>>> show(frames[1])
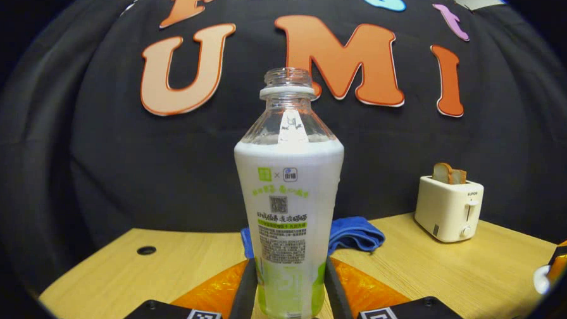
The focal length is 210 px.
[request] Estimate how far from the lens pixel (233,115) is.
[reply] 466 millimetres
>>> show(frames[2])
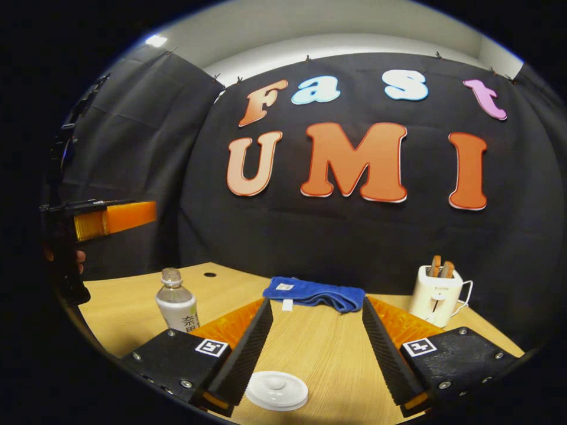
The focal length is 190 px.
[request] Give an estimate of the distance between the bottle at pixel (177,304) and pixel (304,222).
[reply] 508 millimetres
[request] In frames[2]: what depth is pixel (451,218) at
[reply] 369 millimetres
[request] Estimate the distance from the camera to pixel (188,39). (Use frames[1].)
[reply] 470 millimetres
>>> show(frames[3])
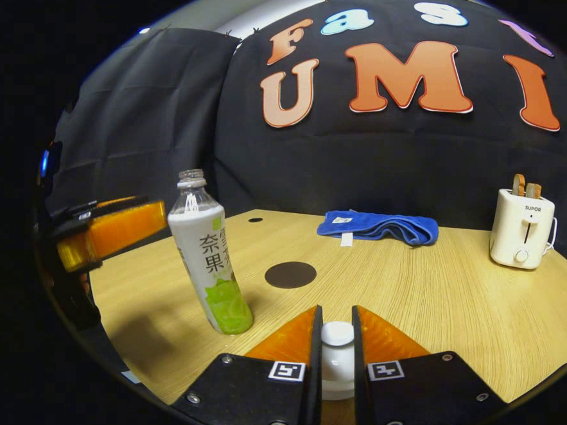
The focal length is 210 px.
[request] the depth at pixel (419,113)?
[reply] 370 millimetres
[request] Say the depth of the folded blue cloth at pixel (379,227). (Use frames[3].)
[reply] 452 millimetres
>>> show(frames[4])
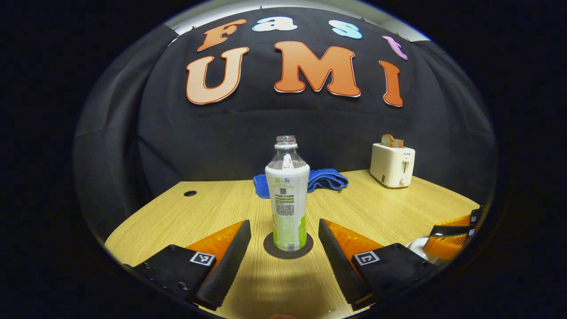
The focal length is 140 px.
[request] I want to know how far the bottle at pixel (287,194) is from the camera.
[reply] 166 millimetres
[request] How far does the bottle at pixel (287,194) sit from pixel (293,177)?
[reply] 26 millimetres
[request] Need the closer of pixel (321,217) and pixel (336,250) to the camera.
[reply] pixel (336,250)
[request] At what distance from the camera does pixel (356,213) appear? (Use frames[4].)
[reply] 310 millimetres
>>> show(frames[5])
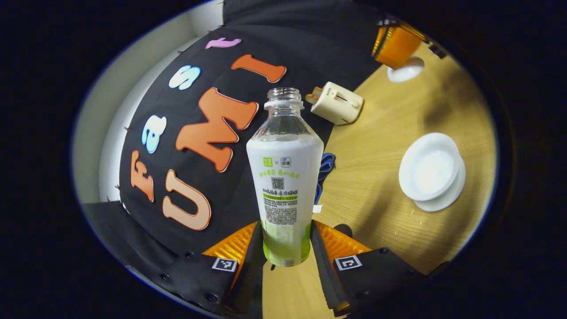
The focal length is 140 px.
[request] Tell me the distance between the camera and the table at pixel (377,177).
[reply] 247 millimetres
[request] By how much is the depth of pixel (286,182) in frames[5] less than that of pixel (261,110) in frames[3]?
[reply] 634 millimetres
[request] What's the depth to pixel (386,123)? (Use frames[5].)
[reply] 276 millimetres
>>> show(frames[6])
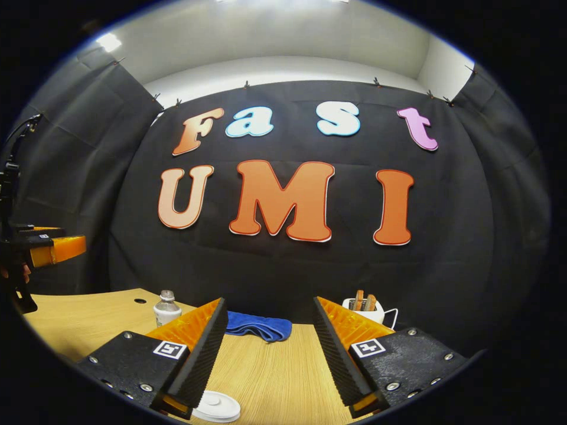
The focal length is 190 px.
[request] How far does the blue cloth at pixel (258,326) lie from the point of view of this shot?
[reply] 455 millimetres
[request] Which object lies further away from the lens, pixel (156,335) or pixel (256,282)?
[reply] pixel (256,282)
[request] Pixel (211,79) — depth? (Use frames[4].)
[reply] 453 millimetres
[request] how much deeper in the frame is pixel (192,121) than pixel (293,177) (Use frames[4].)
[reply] 329 millimetres
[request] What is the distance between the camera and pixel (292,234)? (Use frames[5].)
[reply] 110 millimetres
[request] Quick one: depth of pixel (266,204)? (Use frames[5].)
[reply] 108 millimetres
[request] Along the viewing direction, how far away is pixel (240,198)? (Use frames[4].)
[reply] 433 millimetres
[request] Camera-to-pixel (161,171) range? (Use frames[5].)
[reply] 567 millimetres
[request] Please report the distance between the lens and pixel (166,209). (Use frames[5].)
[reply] 549 millimetres
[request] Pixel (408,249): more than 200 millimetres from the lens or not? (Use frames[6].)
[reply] yes
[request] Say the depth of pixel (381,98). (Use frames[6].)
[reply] 623 millimetres
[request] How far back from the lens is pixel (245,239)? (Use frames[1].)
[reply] 432 millimetres
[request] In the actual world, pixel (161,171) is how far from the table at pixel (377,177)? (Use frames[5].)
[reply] 924 millimetres
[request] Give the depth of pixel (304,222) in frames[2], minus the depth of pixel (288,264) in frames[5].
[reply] 506 millimetres
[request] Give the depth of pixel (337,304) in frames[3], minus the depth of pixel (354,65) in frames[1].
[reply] -216 millimetres
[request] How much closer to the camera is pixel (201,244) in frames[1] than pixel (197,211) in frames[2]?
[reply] 495 millimetres
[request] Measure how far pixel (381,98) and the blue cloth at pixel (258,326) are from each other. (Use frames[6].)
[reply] 1138 millimetres
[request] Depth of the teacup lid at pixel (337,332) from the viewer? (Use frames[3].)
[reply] 104 millimetres
